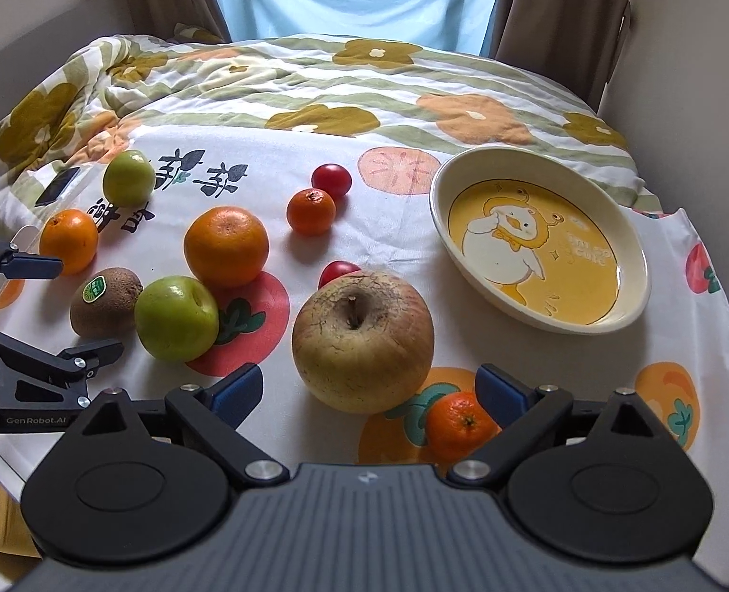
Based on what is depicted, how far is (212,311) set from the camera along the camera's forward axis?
0.637 feet

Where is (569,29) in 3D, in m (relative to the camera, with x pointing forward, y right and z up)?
(0.899, 0.803, 1.029)

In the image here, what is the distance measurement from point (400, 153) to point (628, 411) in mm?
320

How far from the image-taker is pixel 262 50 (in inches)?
37.37

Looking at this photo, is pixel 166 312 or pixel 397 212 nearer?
pixel 166 312

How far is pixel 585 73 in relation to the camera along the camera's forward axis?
3.319 feet

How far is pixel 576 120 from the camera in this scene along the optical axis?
2.650 ft

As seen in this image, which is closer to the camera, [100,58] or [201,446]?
[201,446]

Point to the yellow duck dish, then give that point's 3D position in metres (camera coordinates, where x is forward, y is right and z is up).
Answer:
[642, 272], at (0.224, 0.228, 0.017)

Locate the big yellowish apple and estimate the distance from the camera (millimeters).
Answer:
(361,339), 153 millimeters

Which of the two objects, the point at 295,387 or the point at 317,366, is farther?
the point at 295,387

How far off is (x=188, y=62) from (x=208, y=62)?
0.290ft

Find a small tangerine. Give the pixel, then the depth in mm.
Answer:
[458,423], 164 mm

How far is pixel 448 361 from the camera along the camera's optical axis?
0.21m

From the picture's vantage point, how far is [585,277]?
0.815ft

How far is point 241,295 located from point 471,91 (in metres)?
0.90

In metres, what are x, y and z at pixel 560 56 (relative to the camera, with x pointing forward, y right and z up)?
(1.009, 0.787, 0.949)

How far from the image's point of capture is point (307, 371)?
6.31 inches

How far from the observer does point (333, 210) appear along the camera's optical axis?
10.08 inches

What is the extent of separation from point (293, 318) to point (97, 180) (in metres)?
0.31
